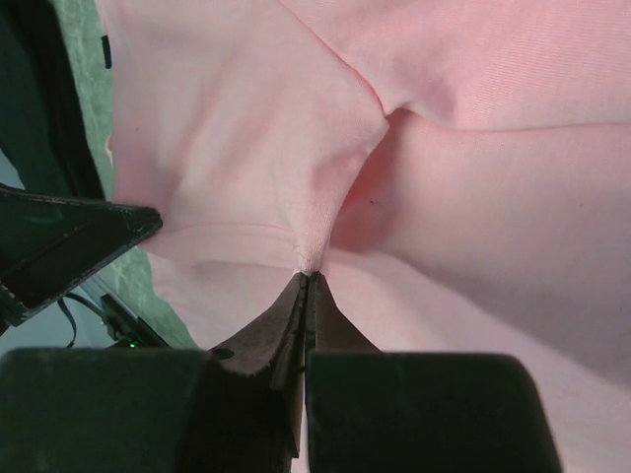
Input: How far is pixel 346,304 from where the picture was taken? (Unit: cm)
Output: 19.6
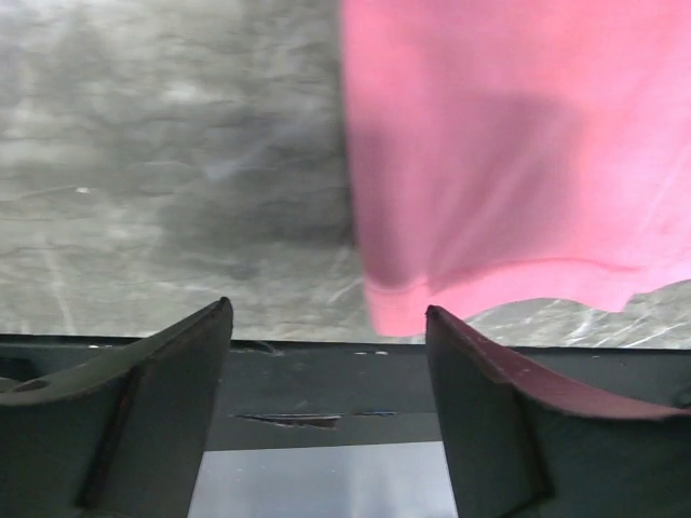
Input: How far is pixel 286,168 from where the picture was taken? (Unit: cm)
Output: 12.8
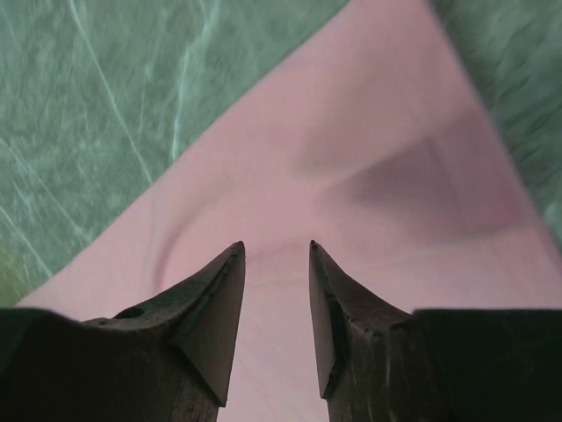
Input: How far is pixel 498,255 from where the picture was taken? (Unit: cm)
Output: 15.0
